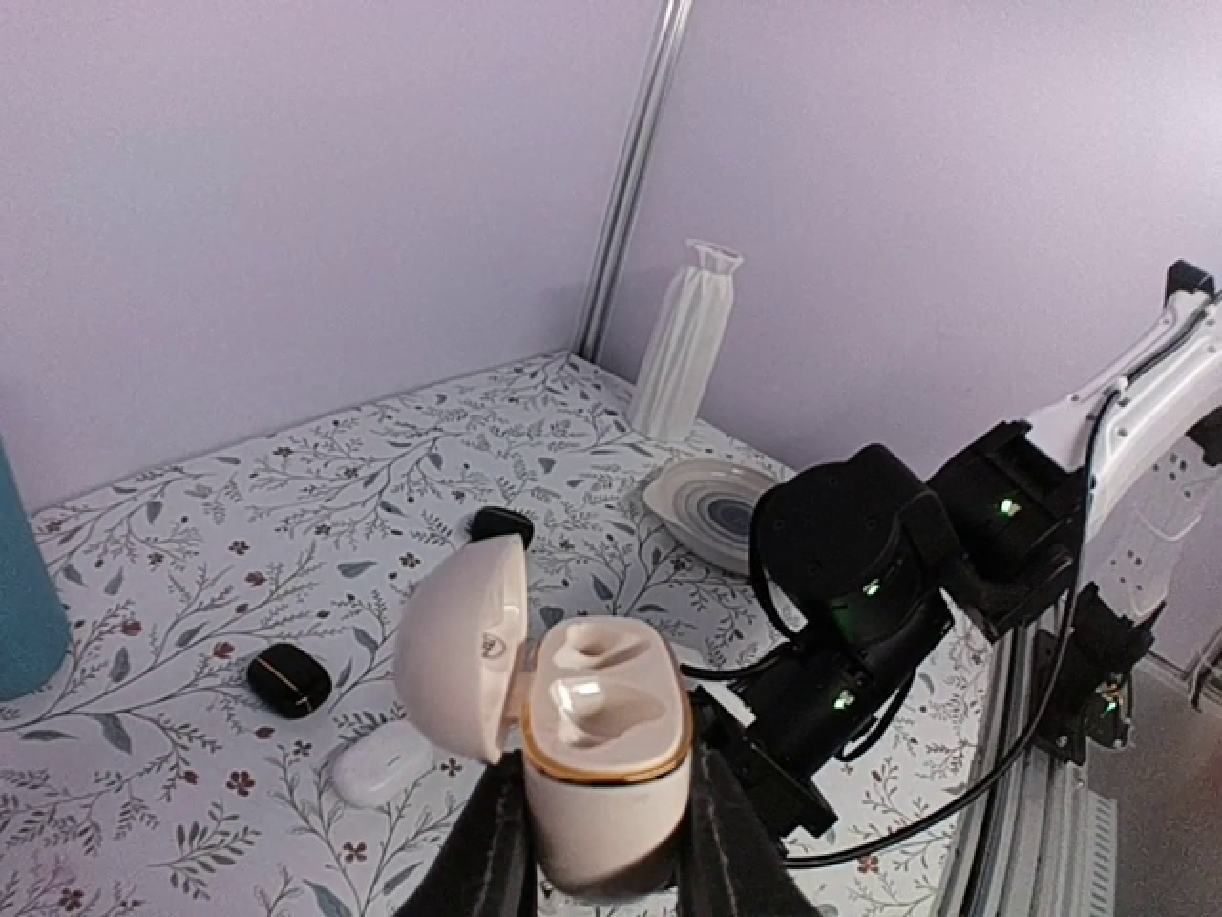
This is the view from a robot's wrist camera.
Hey, could you tell me where the white vase sits relative to the gripper camera? Give me x, y, z in centimetres, with the axes defined as x right, y down, z forward.
Answer:
8.7, -11.0, 74.3
